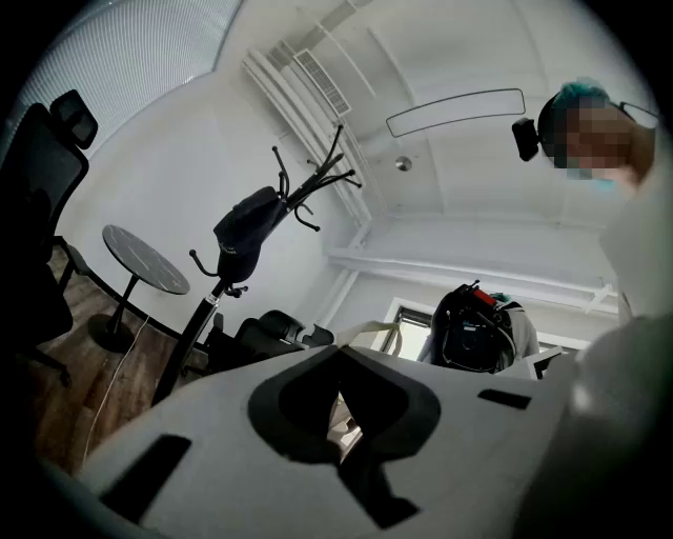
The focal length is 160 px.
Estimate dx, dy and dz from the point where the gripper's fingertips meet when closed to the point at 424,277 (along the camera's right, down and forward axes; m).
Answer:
(0.936, 0.042, 1.489)

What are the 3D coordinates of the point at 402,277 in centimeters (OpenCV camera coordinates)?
(82.4, 11.2, 193.4)

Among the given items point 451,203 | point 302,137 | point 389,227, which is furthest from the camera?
point 389,227

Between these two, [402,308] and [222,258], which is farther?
[402,308]

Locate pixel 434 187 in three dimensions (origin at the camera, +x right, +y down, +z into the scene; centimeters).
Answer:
(134.3, -111.5, 185.3)

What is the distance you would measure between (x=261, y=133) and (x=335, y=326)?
2656 millimetres

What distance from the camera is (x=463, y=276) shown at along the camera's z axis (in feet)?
4.14

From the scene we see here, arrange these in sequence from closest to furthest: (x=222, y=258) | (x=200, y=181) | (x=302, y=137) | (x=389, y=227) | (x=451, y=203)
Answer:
(x=222, y=258) < (x=200, y=181) < (x=302, y=137) < (x=451, y=203) < (x=389, y=227)

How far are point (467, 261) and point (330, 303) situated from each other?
5.535ft

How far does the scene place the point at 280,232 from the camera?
1.92 meters

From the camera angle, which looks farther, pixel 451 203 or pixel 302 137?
pixel 451 203

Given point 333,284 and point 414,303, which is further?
point 333,284

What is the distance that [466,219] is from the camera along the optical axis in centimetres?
184.8

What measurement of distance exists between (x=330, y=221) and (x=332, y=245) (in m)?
0.39

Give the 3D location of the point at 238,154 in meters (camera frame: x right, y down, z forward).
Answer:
(-1.113, -1.285, 1.381)

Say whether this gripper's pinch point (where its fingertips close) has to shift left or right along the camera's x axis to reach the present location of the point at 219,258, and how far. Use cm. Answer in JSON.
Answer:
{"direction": "left", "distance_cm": 33.6}

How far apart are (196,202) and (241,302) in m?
1.20

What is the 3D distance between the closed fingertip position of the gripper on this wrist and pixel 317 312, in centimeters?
213.2

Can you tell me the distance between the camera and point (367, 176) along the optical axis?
218.3 cm

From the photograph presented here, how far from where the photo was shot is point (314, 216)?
2248mm

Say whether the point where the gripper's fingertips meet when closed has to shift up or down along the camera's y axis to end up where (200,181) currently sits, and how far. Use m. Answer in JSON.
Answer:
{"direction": "up", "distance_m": 0.936}

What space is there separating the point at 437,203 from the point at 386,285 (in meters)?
1.44

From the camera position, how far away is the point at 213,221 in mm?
1366

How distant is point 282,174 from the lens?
0.39m

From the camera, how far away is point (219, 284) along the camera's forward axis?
0.40m

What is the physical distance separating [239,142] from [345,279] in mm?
2225

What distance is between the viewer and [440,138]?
1305 mm
